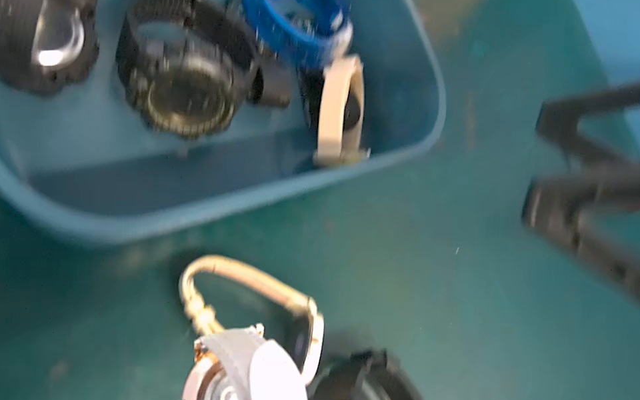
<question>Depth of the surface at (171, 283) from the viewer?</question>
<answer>21.6cm.</answer>
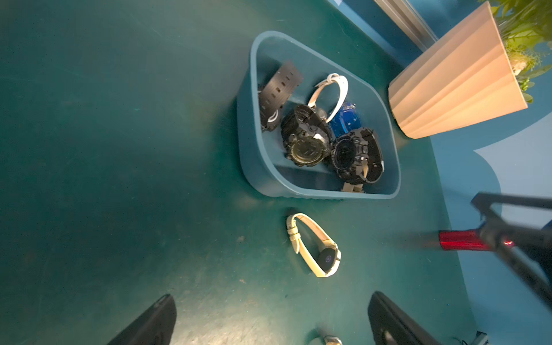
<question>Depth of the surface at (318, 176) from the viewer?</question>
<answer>27.7cm.</answer>
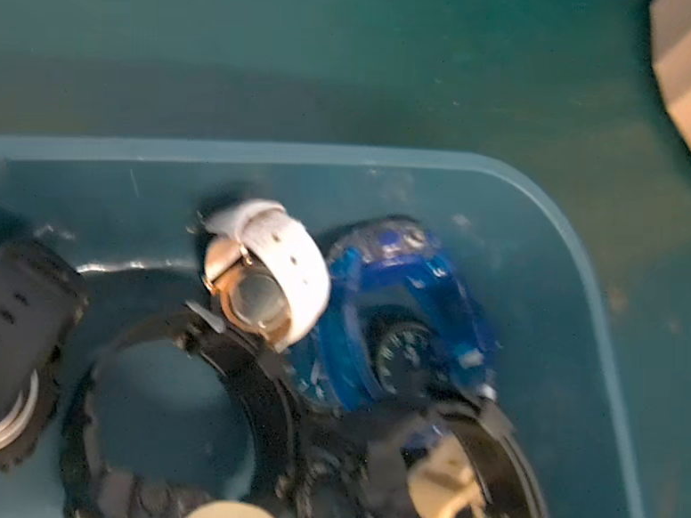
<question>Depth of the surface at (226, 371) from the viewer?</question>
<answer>20.1cm.</answer>
